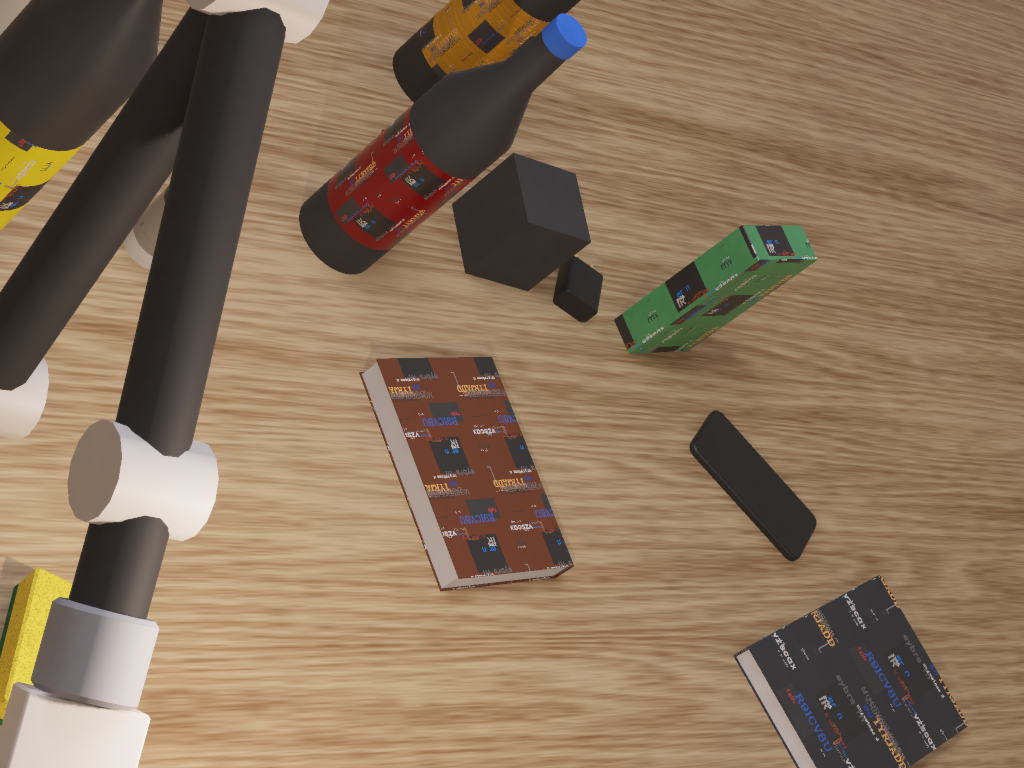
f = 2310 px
Can you tell how far the spot at pixel x=15, y=121 is from the camera? Use m. A rough figure will do. 1.5 m
For this image, determine the depth of the phone at pixel x=753, y=485. Use m. A rough figure will do. 2.1 m
The spot at pixel x=657, y=92 or the bottle at pixel x=430, y=153: which one is farther away from the camera? the spot at pixel x=657, y=92
Give me the range from the camera to the box at pixel x=715, y=288. Use m. A rough figure will do. 2.0 m
For the spot at pixel x=70, y=722 and the spot at pixel x=367, y=71, whose distance to the camera is larger? the spot at pixel x=367, y=71
